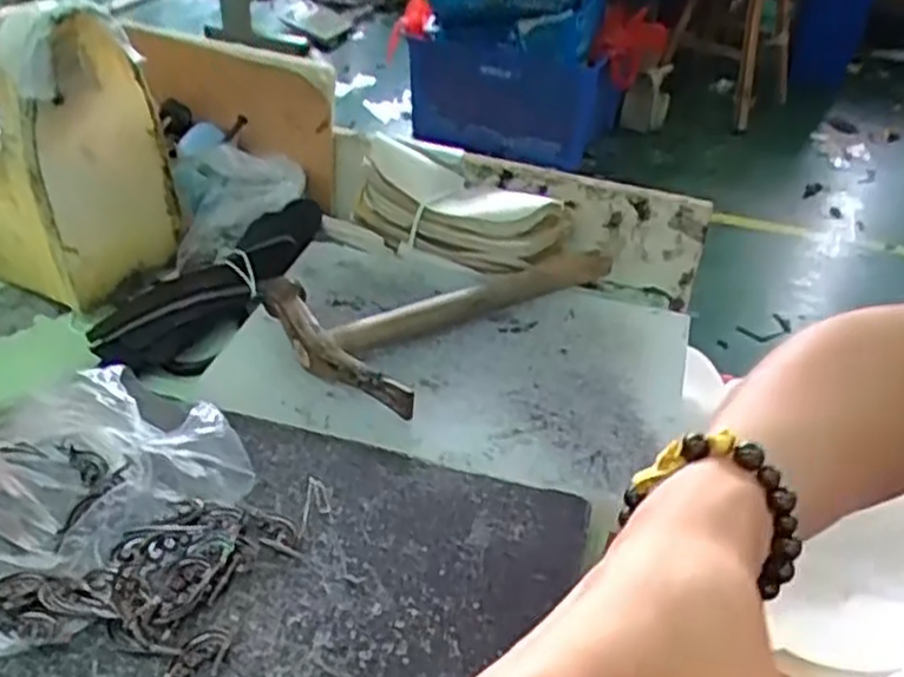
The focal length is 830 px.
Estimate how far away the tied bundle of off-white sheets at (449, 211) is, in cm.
64.4
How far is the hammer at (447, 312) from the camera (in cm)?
59.6
